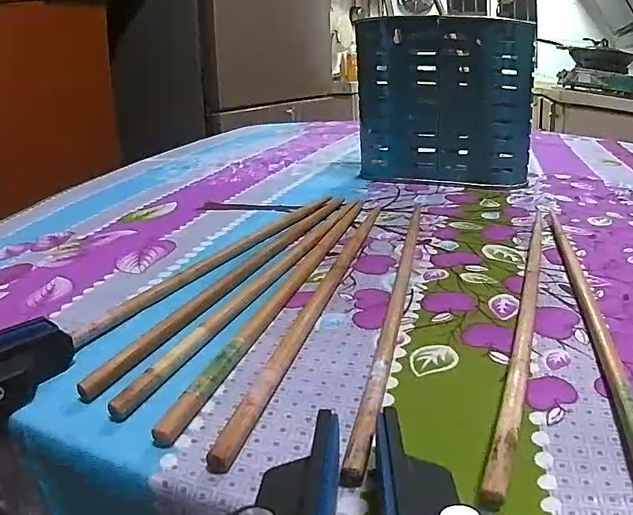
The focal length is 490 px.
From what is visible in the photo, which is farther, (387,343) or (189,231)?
(189,231)

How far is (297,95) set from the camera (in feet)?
4.248

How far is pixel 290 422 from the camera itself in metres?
0.137

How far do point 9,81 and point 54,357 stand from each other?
2.935 feet

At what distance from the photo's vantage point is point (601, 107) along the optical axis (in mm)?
1473

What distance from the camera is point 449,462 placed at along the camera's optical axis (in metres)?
0.116

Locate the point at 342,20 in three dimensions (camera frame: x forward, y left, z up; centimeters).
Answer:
(298.4, -14.5, 159.1)

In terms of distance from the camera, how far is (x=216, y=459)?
0.394ft

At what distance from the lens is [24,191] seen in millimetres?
865

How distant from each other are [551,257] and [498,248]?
30 millimetres

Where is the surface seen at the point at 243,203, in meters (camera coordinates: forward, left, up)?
(0.370, 0.057, 0.042)

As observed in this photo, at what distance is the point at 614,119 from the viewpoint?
1.466m

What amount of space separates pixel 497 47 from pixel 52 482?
0.382 meters

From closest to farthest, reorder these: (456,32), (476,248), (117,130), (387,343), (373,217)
(387,343)
(476,248)
(373,217)
(456,32)
(117,130)

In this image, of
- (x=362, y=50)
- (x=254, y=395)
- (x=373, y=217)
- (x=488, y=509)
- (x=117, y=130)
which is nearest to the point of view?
(x=488, y=509)

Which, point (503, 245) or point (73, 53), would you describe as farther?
point (73, 53)

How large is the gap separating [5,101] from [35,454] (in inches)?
36.14

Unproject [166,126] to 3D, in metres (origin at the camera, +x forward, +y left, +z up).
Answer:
(1.117, 0.367, 0.322)

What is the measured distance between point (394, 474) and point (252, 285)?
0.466ft

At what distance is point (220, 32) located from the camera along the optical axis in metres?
0.990

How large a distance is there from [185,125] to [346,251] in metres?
0.955

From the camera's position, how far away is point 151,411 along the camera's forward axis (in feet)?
0.479

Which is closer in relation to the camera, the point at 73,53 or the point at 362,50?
the point at 362,50
